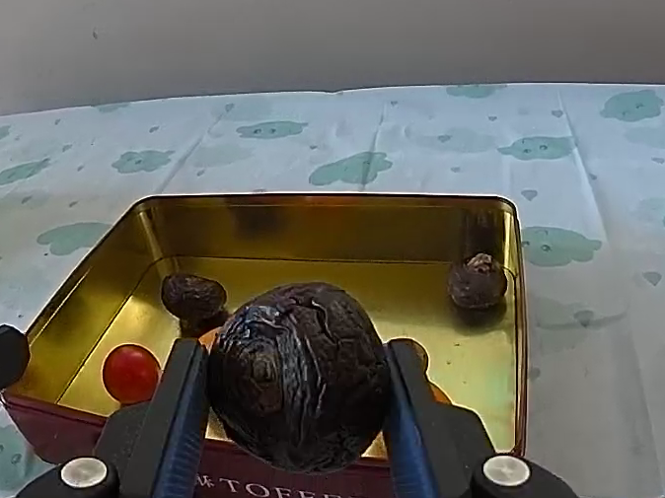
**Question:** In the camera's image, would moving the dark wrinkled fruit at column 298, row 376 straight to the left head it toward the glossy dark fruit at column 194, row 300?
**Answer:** yes

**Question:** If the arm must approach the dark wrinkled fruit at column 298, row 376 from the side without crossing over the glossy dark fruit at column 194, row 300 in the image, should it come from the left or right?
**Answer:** right

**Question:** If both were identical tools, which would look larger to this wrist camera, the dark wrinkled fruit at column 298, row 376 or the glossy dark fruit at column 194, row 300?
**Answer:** the dark wrinkled fruit

